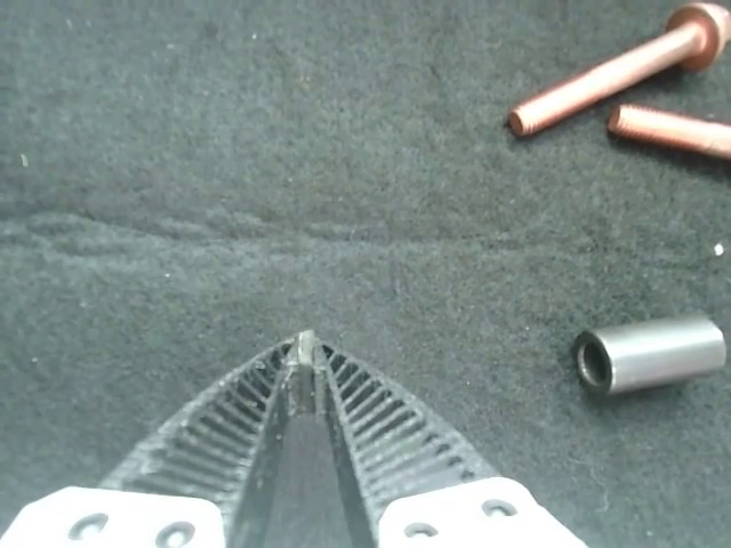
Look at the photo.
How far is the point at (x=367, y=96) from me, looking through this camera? ~16.7 cm
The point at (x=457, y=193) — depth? ~16.1 cm
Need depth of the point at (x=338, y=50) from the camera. ~17.0 cm
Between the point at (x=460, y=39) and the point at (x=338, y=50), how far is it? ~4.1 cm
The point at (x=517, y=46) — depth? ~17.7 cm
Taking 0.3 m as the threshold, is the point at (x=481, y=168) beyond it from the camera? no
